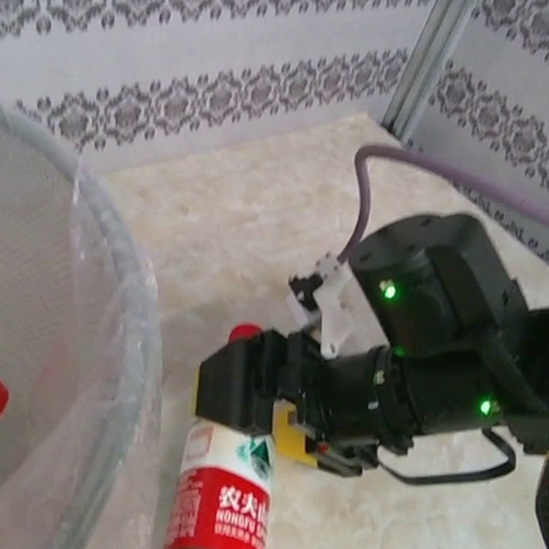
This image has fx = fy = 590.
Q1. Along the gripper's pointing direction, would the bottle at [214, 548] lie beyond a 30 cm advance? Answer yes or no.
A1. no

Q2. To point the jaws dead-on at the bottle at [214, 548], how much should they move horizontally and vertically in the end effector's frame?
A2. left 1.7 cm; down 23.0 cm

